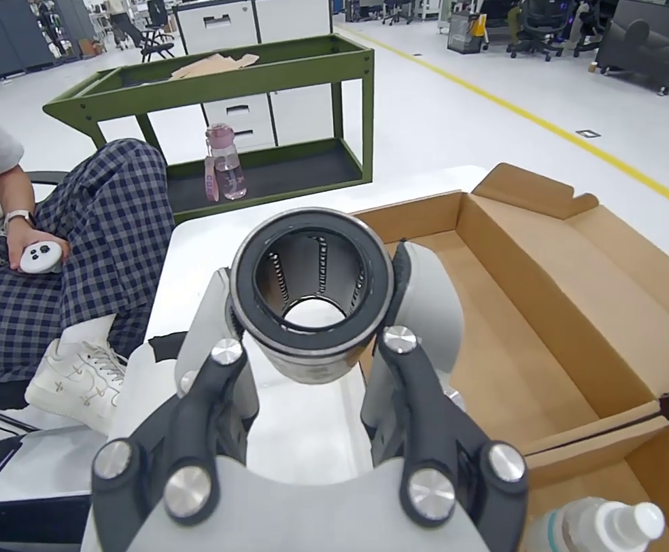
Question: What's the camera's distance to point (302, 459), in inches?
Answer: 11.8 in

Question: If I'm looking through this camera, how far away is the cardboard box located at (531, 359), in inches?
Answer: 13.4 in

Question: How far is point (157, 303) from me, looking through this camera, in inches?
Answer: 18.2 in

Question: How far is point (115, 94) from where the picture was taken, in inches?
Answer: 25.4 in

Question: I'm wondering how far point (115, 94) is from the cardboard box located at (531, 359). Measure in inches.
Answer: 34.4 in

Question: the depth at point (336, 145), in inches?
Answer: 46.3 in

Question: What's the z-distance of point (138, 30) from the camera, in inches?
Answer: 167.9 in

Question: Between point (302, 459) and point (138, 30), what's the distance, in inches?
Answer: 238.5 in

